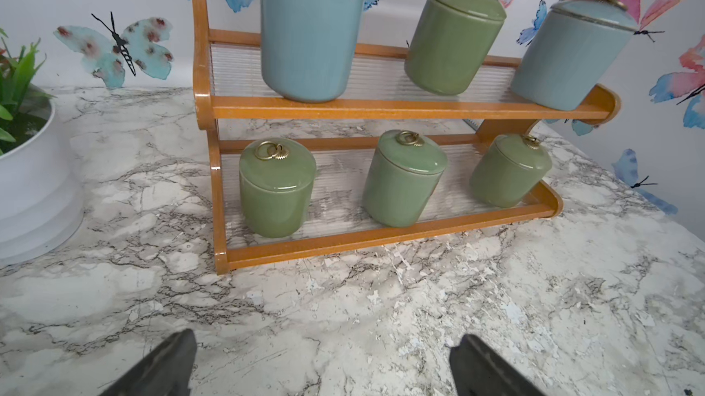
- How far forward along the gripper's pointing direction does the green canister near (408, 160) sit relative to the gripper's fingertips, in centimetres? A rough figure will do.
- Around 21 cm.
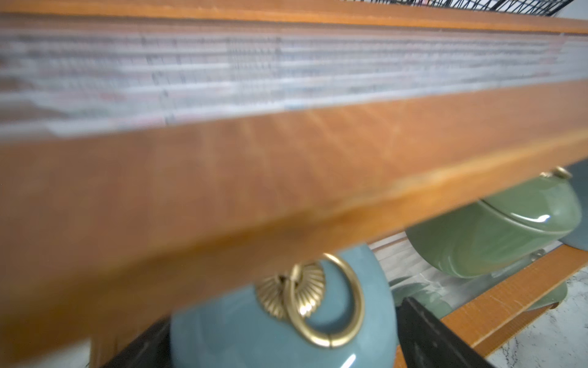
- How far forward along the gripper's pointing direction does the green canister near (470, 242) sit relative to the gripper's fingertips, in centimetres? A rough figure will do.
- Around 4 cm.
